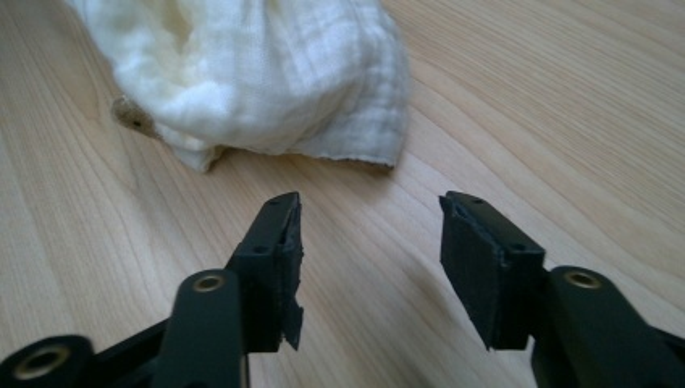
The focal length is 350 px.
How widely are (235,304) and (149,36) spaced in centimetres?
9.9

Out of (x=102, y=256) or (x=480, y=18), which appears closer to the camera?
(x=102, y=256)

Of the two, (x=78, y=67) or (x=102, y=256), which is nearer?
(x=102, y=256)

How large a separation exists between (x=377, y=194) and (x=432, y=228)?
0.024 meters

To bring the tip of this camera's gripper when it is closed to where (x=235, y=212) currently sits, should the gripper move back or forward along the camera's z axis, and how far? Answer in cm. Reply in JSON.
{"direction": "forward", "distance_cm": 2.2}

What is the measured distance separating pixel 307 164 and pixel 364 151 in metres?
0.025

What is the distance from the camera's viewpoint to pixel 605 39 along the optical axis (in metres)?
0.166

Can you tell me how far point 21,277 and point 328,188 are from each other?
0.385 feet

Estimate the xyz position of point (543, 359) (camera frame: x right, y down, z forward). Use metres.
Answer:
(0.036, 0.030, 0.063)

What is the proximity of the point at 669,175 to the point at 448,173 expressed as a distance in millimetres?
81

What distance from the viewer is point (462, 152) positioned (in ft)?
0.462

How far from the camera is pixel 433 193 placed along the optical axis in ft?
0.436

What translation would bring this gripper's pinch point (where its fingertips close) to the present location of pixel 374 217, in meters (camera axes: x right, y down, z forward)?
(0.003, 0.002, 0.017)

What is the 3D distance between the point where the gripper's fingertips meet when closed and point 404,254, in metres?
0.022

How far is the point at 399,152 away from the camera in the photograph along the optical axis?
14.3 centimetres

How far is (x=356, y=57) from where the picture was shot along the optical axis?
0.118 m

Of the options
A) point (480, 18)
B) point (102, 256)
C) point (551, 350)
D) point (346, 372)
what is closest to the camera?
point (551, 350)

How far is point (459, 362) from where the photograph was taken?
10.5cm

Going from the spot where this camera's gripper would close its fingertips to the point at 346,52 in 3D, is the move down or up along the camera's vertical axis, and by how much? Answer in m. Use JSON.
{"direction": "up", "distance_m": 0.054}

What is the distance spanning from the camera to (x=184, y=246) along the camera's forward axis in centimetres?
12.9

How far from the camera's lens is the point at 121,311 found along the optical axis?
119 millimetres

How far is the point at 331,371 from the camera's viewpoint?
0.349 ft

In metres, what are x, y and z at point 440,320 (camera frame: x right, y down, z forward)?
(0.031, 0.040, 0.111)

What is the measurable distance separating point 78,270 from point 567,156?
7.49 inches

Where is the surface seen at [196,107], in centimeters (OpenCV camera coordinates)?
(-4.6, -2.7, 11.1)

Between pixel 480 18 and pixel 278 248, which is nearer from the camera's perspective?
pixel 278 248

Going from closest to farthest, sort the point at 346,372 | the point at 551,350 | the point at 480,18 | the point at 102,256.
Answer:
the point at 551,350
the point at 346,372
the point at 102,256
the point at 480,18
